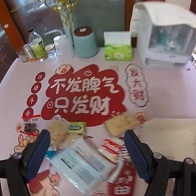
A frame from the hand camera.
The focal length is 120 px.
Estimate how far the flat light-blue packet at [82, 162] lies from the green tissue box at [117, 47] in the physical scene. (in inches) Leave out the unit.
18.6
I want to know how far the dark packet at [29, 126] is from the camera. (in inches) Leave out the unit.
15.2
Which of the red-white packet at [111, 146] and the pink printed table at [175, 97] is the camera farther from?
pink printed table
